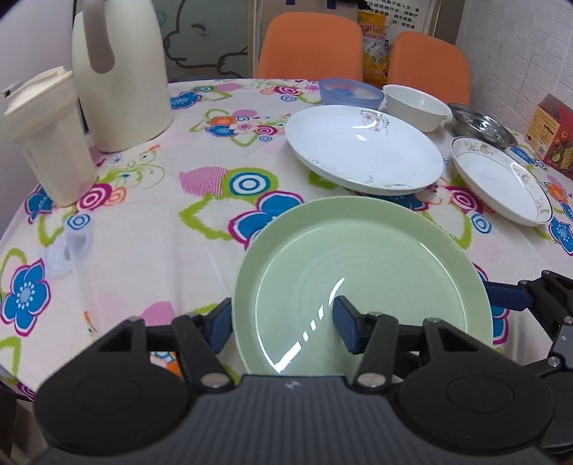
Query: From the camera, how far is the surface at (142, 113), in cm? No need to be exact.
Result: around 27 cm
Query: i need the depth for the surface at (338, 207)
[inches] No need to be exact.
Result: around 8 in
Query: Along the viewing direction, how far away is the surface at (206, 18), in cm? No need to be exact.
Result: around 100 cm
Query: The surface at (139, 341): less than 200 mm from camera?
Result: yep
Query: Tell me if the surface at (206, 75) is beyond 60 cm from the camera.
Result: yep
